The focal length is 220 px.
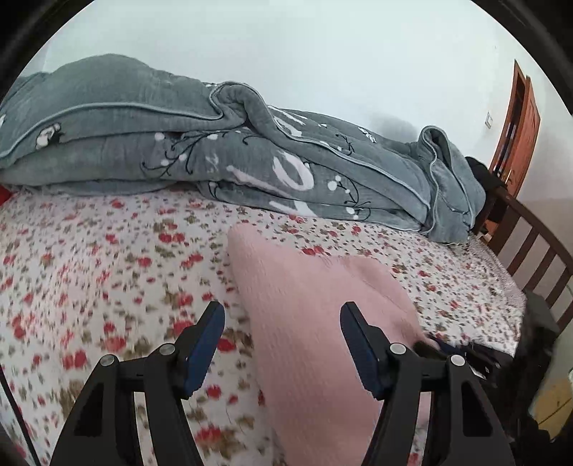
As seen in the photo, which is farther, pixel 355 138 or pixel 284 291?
pixel 355 138

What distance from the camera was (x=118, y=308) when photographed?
0.177 m

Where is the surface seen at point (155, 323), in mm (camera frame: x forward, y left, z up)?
(185, 126, -74)

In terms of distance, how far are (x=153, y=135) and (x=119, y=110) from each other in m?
0.087

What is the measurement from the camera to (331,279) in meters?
0.253

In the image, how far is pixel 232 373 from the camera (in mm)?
170

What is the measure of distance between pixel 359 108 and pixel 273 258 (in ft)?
2.413

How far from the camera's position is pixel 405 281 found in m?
0.360

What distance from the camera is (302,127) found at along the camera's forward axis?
495mm

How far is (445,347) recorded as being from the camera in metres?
0.177

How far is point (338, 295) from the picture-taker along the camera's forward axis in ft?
0.756

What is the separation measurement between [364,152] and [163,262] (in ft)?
1.646

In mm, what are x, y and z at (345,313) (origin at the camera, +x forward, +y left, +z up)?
(109, -32, -33)

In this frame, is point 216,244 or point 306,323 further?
point 216,244

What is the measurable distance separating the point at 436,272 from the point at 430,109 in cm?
80.4

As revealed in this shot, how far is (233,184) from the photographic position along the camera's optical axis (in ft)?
1.335

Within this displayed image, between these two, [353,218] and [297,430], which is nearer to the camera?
[297,430]

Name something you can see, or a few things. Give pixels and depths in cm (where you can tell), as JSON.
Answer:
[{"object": "pink ribbed knit garment", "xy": [304, 305], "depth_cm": 19.7}, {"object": "rumpled grey quilt", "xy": [250, 161], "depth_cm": 37.1}, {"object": "brown door", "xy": [519, 118]}, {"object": "floral bed sheet", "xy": [107, 269], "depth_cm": 20.6}, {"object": "dark wooden slatted rail", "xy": [529, 244]}]
